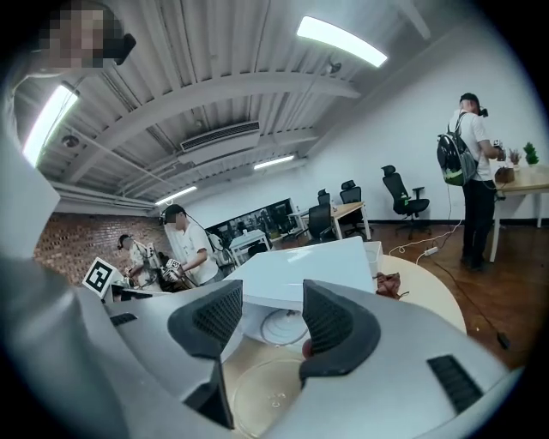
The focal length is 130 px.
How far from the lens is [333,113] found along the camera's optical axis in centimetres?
240.8

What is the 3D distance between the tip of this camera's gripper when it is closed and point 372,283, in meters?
0.211

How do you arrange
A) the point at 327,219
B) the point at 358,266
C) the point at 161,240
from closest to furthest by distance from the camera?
the point at 358,266
the point at 327,219
the point at 161,240

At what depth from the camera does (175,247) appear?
3.980 meters

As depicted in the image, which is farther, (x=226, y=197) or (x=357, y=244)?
(x=226, y=197)

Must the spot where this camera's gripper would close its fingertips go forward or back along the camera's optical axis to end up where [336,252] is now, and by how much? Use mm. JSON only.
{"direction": "forward", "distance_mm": 236}

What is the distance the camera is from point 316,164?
3930 millimetres

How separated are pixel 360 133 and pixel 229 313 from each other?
3.373 m

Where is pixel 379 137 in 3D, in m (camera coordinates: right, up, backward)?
(2.058, 1.541, -1.816)

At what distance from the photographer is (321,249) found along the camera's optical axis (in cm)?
40.8

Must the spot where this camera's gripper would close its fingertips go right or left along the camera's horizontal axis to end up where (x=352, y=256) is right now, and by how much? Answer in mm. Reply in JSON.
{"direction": "right", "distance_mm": 210}

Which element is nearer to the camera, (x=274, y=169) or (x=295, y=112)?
(x=295, y=112)

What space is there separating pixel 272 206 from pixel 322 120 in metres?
3.021

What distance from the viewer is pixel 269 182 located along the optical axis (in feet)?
14.655

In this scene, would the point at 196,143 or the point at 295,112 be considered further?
the point at 295,112

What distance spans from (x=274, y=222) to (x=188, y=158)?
3152 mm

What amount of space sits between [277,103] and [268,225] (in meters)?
3.449

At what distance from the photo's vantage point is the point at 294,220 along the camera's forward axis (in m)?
4.864

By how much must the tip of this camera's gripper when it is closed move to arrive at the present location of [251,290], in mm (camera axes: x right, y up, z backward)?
(-46, -136, -203)

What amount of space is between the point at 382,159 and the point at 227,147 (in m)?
3.119

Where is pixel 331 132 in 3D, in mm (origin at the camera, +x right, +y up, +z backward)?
(1548, 2231, -2844)

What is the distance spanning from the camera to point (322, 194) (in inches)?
139.65

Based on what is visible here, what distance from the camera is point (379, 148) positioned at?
6.328ft

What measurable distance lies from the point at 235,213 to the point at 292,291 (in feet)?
13.815

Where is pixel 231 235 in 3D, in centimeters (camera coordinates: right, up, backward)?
(-140.4, -59.9, -430.4)

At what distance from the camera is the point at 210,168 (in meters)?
3.478

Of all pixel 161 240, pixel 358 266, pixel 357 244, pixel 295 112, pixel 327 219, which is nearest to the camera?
pixel 358 266
